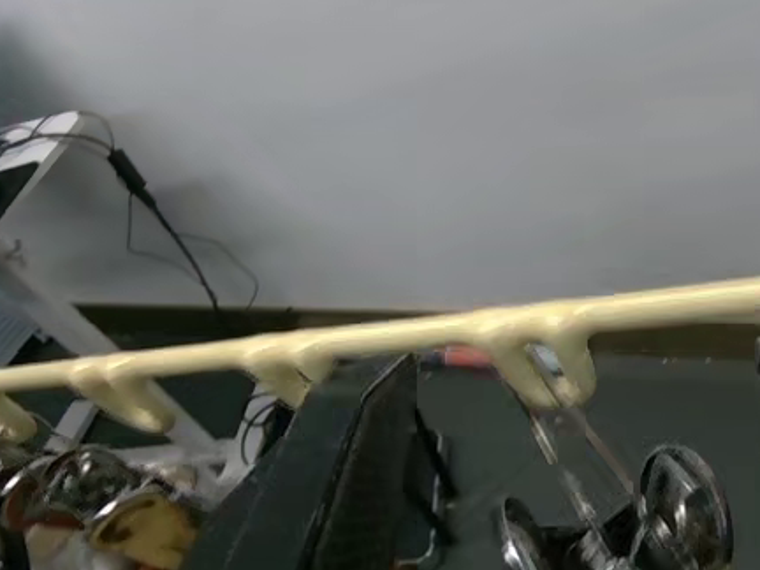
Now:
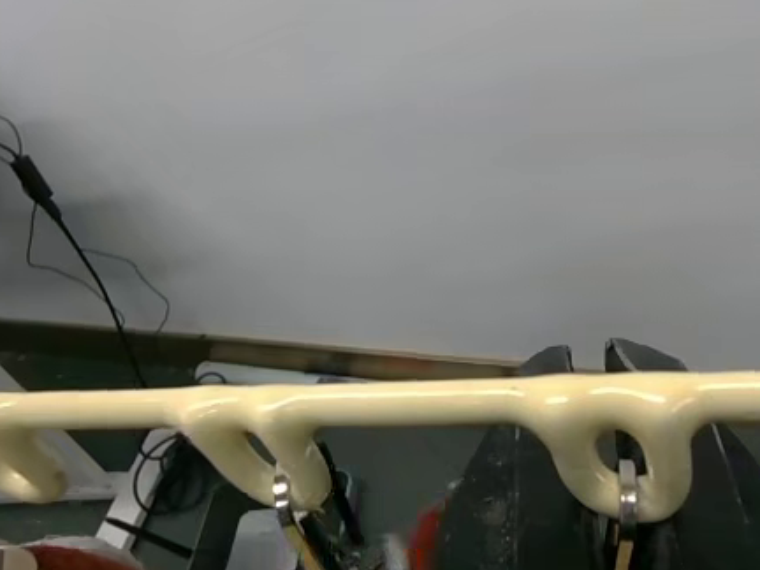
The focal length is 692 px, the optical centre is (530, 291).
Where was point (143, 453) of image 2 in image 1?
[246, 420]
